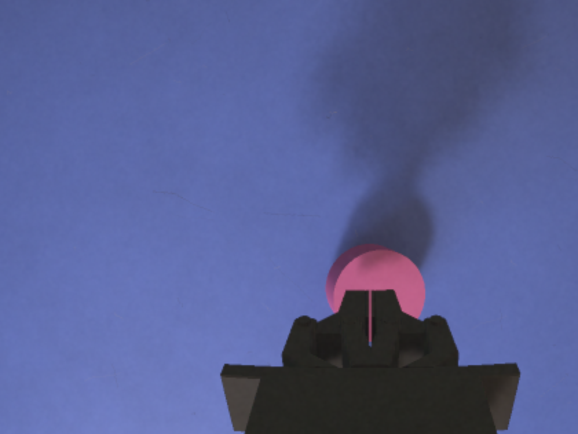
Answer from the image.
[INFO] farther item, the cylinder at (376, 274) vs point (573, 430): Point (573, 430).
[INFO] depth of point (124, 171): 0.210 metres.
[INFO] point (438, 277) camera distance: 0.223 metres.
[INFO] point (231, 292) camera depth: 0.216 metres.
[INFO] range to point (381, 117): 0.216 metres.
[INFO] point (216, 374) depth: 0.218 metres.
[INFO] distance from camera to point (573, 22): 0.220 metres.
